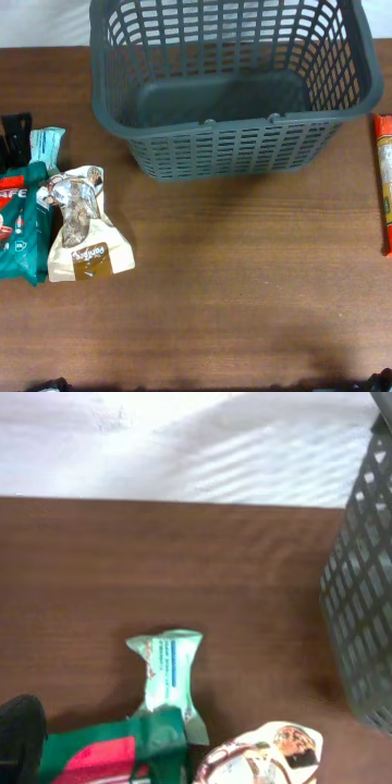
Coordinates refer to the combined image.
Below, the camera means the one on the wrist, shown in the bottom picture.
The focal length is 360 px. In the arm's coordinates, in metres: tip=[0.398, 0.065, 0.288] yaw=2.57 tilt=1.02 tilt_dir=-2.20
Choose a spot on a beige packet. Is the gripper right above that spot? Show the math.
Beige packet: at (259, 757)
Going straight down, the gripper lands at: (198, 783)
Gap right in the image ≈ 0.049 m
Gap up in the image ≈ 0.017 m
Image right, in the arm's axes = (cos(yaw), sin(yaw)) = (cos(2.57), sin(2.57)) = (-0.841, 0.541)
Image up, in the arm's axes = (-sin(yaw), cos(yaw)) = (-0.541, -0.841)
Move = gap right × image right + gap up × image up = 0.049 × (-0.841, 0.541) + 0.017 × (-0.541, -0.841) = (-0.050, 0.012) m
Target = tip + move = (0.398, 0.065) + (-0.050, 0.012) = (0.348, 0.077) m
Length of the move = √((-0.050)² + 0.012²) = 0.051 m
Lined up (within 0.02 m)? 0.051 ≥ 0.02, so no
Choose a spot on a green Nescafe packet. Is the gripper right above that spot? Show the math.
Green Nescafe packet: at (112, 757)
Going straight down, the gripper lands at: (198, 783)
Gap right in the image ≈ -0.079 m
Gap up in the image ≈ 0.017 m
Image right, in the arm's axes = (cos(yaw), sin(yaw)) = (cos(2.57), sin(2.57)) = (-0.841, 0.541)
Image up, in the arm's axes = (-sin(yaw), cos(yaw)) = (-0.541, -0.841)
Move = gap right × image right + gap up × image up = -0.079 × (-0.841, 0.541) + 0.017 × (-0.541, -0.841) = (0.057, -0.057) m
Target = tip + move = (0.398, 0.065) + (0.057, -0.057) = (0.455, 0.008) m
Length of the move = √(0.057² + (-0.057)²) = 0.081 m
Lined up (within 0.02 m)? 0.081 ≥ 0.02, so no
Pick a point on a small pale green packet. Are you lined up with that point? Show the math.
Small pale green packet: at (167, 670)
Going straight down, the gripper lands at: (198, 783)
Gap right in the image ≈ -0.039 m
Gap up in the image ≈ 0.098 m
Image right, in the arm's axes = (cos(yaw), sin(yaw)) = (cos(2.57), sin(2.57)) = (-0.841, 0.541)
Image up, in the arm's axes = (-sin(yaw), cos(yaw)) = (-0.541, -0.841)
Move = gap right × image right + gap up × image up = -0.039 × (-0.841, 0.541) + 0.098 × (-0.541, -0.841) = (-0.020, -0.104) m
Target = tip + move = (0.398, 0.065) + (-0.020, -0.104) = (0.378, -0.039) m
Length of the move = √((-0.020)² + (-0.104)²) = 0.106 m
Lined up (within 0.02 m)? 0.106 ≥ 0.02, so no
